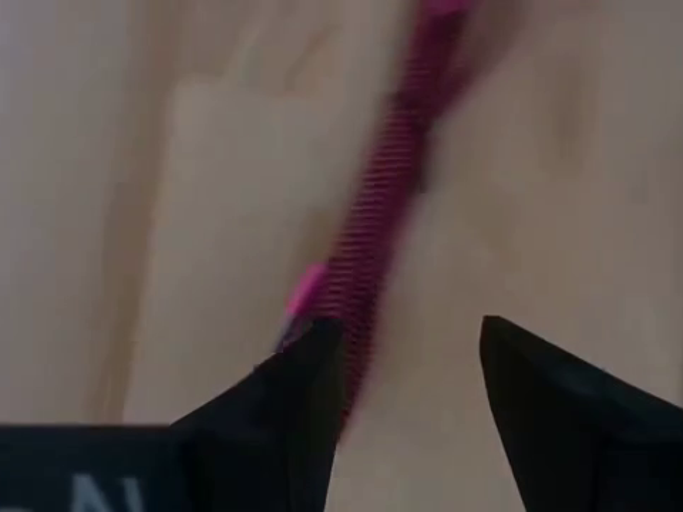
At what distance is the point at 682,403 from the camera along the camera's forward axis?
0.174m

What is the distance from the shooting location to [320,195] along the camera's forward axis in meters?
0.161

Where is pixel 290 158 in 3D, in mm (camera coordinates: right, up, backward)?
(-17, 33, -160)

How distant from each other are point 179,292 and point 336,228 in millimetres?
56

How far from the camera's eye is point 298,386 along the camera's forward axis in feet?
0.230

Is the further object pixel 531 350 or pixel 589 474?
pixel 531 350

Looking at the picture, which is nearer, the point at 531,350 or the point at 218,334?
the point at 531,350

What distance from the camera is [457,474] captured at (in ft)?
0.544

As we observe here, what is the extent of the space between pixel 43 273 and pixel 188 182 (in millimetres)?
53

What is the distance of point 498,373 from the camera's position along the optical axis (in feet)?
0.300

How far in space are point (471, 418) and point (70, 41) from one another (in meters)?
0.186

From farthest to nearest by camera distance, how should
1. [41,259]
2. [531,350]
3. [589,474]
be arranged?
[41,259] > [531,350] > [589,474]

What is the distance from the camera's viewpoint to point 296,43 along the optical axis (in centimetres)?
16.0

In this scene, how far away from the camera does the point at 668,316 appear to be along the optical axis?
0.570 ft

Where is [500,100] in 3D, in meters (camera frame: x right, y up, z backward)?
(0.059, 0.058, -0.167)

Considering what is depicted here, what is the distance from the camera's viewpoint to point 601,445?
2.30 inches

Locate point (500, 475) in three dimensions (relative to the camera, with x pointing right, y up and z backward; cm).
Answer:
(6.0, -8.3, -16.7)

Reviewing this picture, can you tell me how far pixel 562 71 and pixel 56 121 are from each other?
178 mm

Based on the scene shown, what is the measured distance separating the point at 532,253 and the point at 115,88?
0.508 ft

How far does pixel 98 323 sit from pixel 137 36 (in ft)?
0.309

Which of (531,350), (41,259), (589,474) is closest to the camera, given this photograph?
(589,474)

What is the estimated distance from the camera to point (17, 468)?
35mm

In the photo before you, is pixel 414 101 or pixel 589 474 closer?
pixel 589 474
